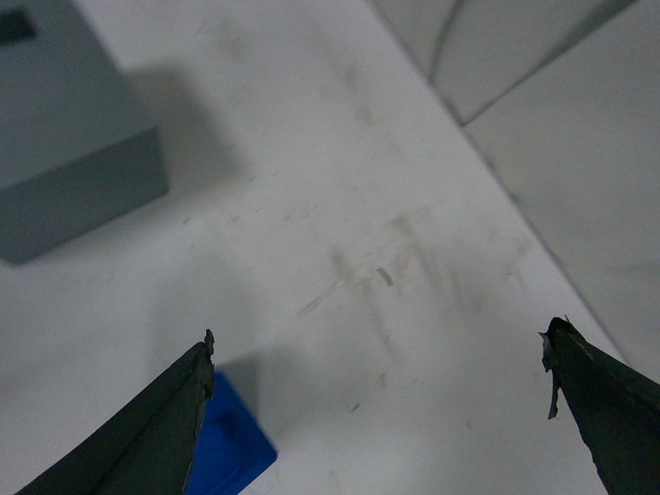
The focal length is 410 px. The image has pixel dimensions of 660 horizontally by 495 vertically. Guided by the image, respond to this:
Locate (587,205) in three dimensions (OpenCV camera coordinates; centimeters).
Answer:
(17.0, -3.1, 27.0)

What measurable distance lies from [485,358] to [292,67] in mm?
260

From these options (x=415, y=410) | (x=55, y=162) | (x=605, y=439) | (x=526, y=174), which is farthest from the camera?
(x=526, y=174)

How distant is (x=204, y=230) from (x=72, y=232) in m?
0.072

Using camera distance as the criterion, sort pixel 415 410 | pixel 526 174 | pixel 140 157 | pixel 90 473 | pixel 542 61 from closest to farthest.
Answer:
1. pixel 90 473
2. pixel 140 157
3. pixel 542 61
4. pixel 415 410
5. pixel 526 174

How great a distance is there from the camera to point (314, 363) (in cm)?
25.9

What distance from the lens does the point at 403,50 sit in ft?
1.108

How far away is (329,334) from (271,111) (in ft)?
0.535

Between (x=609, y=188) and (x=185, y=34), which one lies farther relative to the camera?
(x=185, y=34)

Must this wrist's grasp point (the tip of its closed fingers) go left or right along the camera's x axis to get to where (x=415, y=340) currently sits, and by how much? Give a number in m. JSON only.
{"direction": "right", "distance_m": 0.051}

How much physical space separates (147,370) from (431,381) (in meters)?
0.180

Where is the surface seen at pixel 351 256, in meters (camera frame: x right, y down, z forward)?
(0.014, 0.003, 0.286)

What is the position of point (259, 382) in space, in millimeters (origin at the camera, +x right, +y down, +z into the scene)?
(-43, 78, 246)

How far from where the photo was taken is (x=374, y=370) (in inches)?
10.62

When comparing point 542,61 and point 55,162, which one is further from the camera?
point 542,61

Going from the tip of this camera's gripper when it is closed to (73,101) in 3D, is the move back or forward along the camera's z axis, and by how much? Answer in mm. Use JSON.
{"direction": "forward", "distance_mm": 75}

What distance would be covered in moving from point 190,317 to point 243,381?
0.163 ft

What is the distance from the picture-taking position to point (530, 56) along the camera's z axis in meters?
0.239

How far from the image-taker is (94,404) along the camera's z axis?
0.712 ft

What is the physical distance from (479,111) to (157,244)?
0.244 metres

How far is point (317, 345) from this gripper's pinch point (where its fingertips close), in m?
0.167

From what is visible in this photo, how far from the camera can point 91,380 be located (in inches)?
8.64

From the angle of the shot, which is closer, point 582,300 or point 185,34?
point 185,34

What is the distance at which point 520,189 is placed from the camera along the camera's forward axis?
31.7 cm

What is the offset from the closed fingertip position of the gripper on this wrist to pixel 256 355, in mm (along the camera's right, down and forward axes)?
(-53, 40, 149)

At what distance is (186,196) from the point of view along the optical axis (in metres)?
0.262

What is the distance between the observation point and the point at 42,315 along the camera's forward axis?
0.220m
